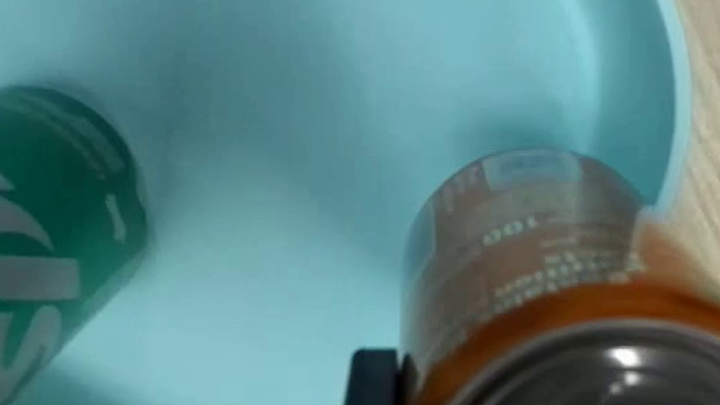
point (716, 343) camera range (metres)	0.130
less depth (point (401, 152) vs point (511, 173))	point (511, 173)
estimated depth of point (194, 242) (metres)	0.263
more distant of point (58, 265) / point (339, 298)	point (339, 298)
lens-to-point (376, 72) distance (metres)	0.250
